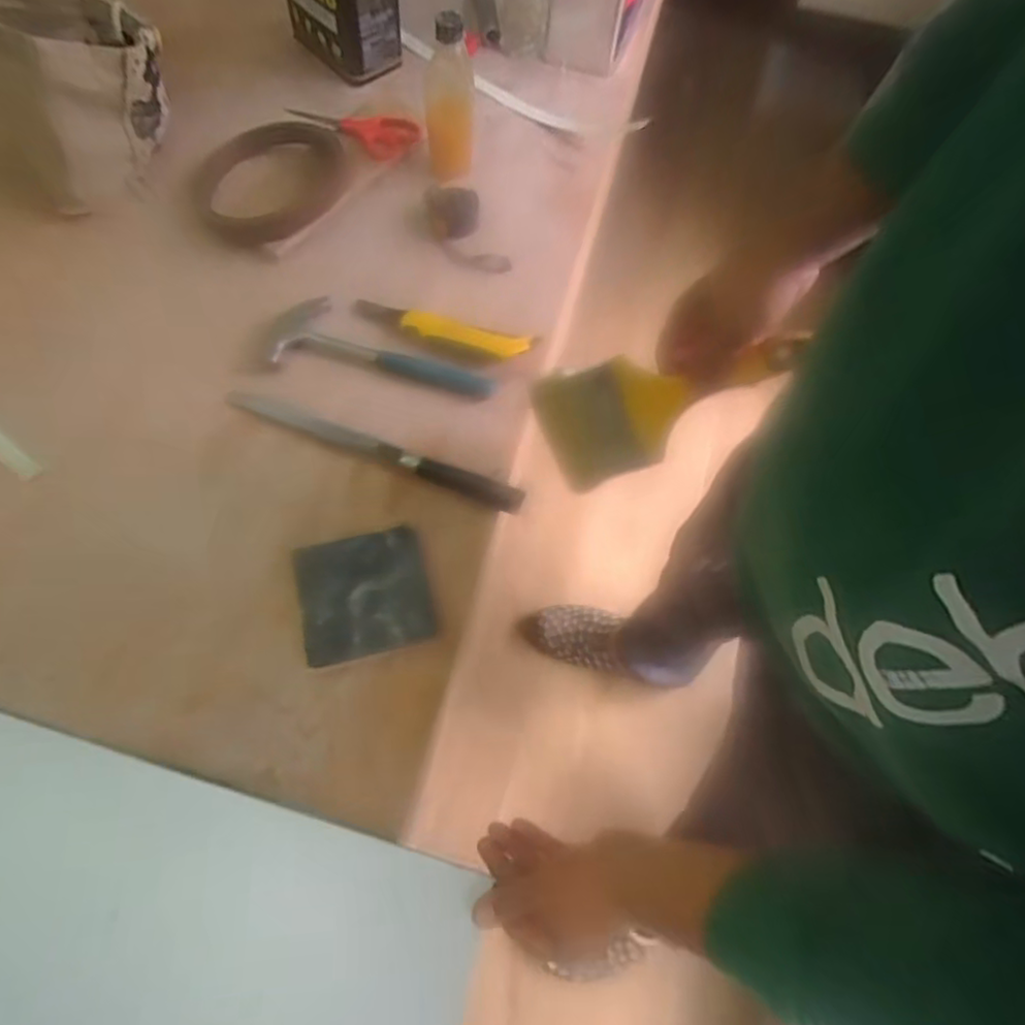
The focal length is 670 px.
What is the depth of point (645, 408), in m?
0.538
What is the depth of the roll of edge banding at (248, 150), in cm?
81.6
